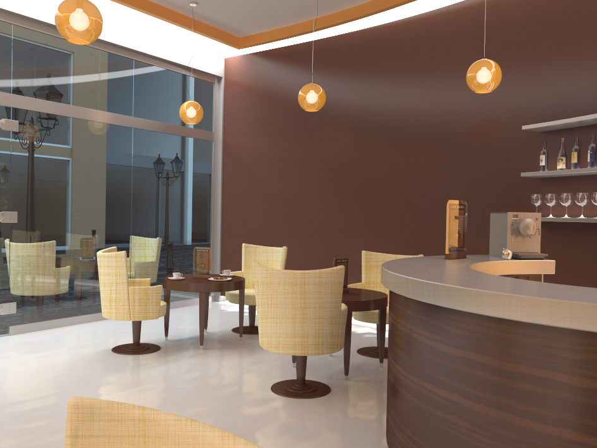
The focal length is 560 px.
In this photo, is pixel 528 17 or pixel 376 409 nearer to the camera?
pixel 376 409

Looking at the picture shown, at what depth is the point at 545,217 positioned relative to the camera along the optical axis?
17.0ft

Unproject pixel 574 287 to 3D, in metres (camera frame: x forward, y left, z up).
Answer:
(2.44, -1.18, -0.27)

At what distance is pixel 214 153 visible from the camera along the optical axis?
8701 mm

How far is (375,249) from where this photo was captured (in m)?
7.13

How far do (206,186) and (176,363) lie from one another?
3.94 metres

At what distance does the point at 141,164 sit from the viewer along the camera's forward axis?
24.8 ft

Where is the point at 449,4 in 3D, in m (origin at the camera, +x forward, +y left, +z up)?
(6.59, -1.76, 2.56)

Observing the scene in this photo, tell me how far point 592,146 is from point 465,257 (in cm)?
176

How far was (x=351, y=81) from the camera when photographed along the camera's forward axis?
738cm

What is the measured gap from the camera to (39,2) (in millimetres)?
6207

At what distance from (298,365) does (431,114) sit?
356 cm

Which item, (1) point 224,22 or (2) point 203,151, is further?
(2) point 203,151

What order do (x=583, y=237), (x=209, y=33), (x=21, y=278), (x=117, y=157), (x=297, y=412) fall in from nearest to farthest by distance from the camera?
(x=297, y=412), (x=583, y=237), (x=21, y=278), (x=117, y=157), (x=209, y=33)

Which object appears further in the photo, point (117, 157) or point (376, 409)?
point (117, 157)

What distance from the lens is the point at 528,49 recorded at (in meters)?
5.64

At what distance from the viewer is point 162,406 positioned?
4.01 metres

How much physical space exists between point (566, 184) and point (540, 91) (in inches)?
38.1

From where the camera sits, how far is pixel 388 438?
125 inches

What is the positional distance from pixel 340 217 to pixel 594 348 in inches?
217

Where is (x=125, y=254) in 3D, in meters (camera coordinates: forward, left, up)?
(5.24, 1.62, -0.29)

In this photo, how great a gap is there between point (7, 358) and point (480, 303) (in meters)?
4.60

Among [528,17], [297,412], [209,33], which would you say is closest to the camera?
[297,412]
